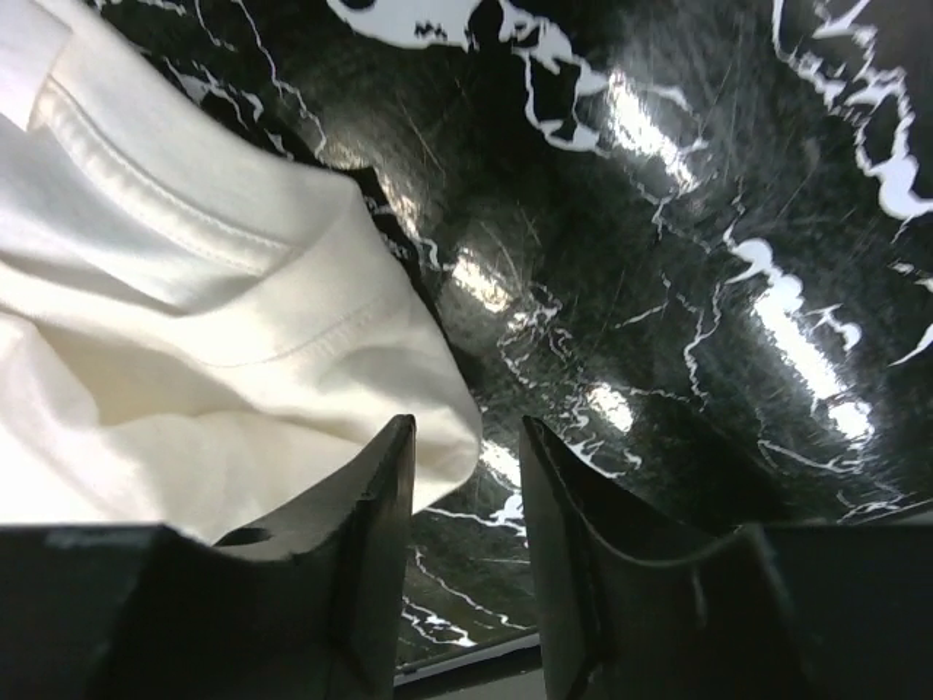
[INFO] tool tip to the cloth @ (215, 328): 73 mm.
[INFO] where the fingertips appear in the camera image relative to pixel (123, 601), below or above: Above.
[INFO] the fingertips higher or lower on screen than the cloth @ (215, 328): Lower.
